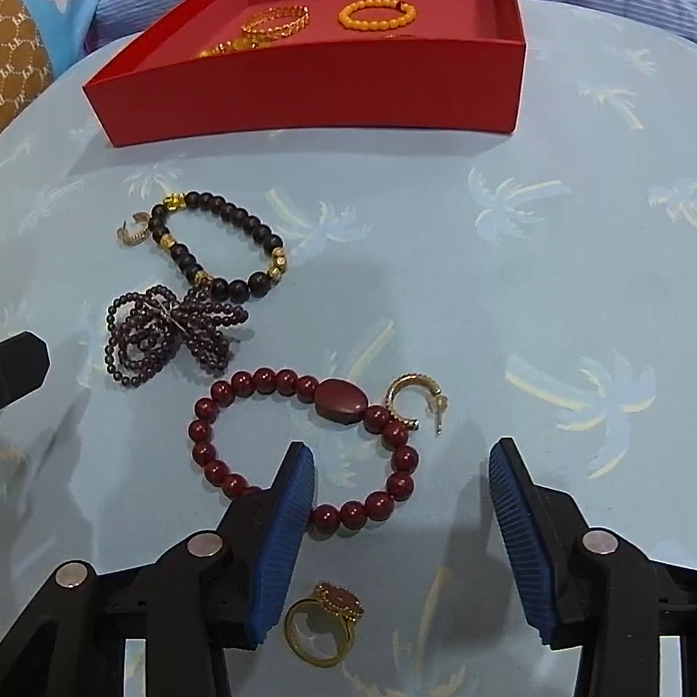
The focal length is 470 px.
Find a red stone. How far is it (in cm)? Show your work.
Pixel: (343, 402)
Edges: (316, 391), (364, 412)
Span in pixels = sqrt((364 - 316)**2 + (412 - 391)**2) = 52 px
Physical span ~ 1.6 cm
Depth = focal length * physical span / span in pixels = 470 * 1.6 / 52 = 14.5 cm
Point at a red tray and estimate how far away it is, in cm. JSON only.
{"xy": [452, 67], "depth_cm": 18.1}
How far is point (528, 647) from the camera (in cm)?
10.5
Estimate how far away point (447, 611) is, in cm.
11.2
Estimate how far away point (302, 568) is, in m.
0.120
